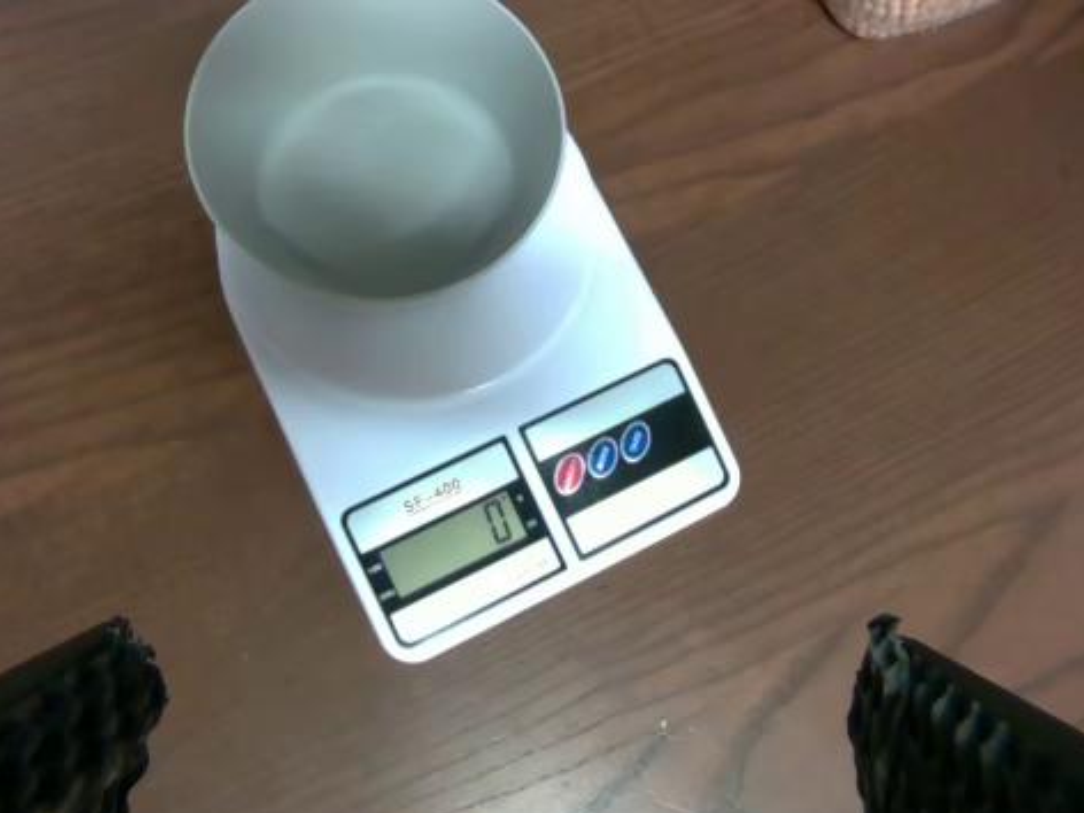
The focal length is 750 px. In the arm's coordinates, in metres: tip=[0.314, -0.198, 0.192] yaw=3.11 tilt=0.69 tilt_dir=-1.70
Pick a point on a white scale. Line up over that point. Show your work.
White scale: at (655, 517)
Going straight down, the gripper lands at: (462, 619)
Offset right in the picture: about 0.074 m
Offset up in the picture: about 0.039 m
Picture right, in the arm's axes = (cos(yaw), sin(yaw)) = (cos(3.11), sin(3.11)) = (-1.000, 0.032)
Picture up, in the arm's axes = (-sin(yaw), cos(yaw)) = (-0.032, -1.000)
Move = offset right * picture right + offset up * picture up = 0.074 * (-1.000, 0.032) + 0.039 * (-0.032, -1.000) = (-0.075, -0.037) m
Target = tip + move = (0.314, -0.198) + (-0.075, -0.037) = (0.239, -0.235) m
Length of the move = sqrt((-0.075)^2 + (-0.037)^2) = 0.084 m
Lined up to begin with (within 0.02 m)? 0.084 >= 0.02, so no
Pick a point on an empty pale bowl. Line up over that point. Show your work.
Empty pale bowl: at (373, 150)
Going straight down, the gripper lands at: (462, 619)
Offset right in the picture: about -0.039 m
Offset up in the picture: about 0.171 m
Picture right, in the arm's axes = (cos(yaw), sin(yaw)) = (cos(3.11), sin(3.11)) = (-1.000, 0.032)
Picture up, in the arm's axes = (-sin(yaw), cos(yaw)) = (-0.032, -1.000)
Move = offset right * picture right + offset up * picture up = -0.039 * (-1.000, 0.032) + 0.171 * (-0.032, -1.000) = (0.034, -0.172) m
Target = tip + move = (0.314, -0.198) + (0.034, -0.172) = (0.348, -0.370) m
Length of the move = sqrt(0.034^2 + (-0.172)^2) = 0.175 m
Lined up to begin with (within 0.02 m)? 0.175 >= 0.02, so no
